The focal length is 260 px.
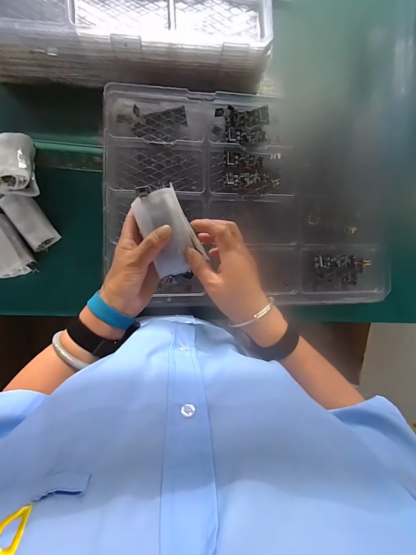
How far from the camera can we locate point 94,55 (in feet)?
1.627

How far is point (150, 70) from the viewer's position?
21.04 inches

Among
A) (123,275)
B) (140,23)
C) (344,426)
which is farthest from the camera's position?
(140,23)

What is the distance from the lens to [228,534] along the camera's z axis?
0.134m

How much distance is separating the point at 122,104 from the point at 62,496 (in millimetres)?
577

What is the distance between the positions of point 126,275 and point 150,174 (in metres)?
0.274

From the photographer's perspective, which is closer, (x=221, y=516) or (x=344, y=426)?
(x=221, y=516)

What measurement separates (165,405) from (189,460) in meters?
0.047

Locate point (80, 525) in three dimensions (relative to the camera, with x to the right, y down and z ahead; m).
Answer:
(-0.069, 0.134, 0.141)

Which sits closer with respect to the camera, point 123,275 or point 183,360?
point 183,360

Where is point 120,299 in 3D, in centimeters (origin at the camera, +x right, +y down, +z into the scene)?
(-10.3, 2.6, 30.8)

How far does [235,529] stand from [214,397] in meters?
0.089

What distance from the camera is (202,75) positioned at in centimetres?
54.8

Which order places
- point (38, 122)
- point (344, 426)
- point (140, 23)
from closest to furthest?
point (344, 426) → point (140, 23) → point (38, 122)

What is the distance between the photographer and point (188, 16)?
1.615 feet

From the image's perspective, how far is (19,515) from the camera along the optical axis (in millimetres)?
150

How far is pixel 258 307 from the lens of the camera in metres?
0.310

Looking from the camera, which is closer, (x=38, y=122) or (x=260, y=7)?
(x=260, y=7)

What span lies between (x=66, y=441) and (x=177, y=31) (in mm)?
647

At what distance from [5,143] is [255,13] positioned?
0.542m

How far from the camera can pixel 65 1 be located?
1.484 feet

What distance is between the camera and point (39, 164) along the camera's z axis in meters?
0.511

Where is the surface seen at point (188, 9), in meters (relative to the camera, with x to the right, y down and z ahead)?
(-0.036, -0.508, 0.495)
